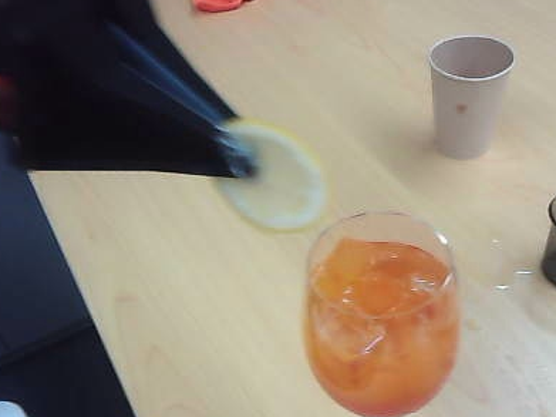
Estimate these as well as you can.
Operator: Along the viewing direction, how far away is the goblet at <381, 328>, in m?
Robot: 0.281
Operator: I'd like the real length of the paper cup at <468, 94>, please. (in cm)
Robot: 11.1
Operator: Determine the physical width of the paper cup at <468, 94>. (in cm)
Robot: 6.0
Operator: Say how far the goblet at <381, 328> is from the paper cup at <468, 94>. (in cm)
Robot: 36.3
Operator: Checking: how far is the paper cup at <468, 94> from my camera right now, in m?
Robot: 0.570
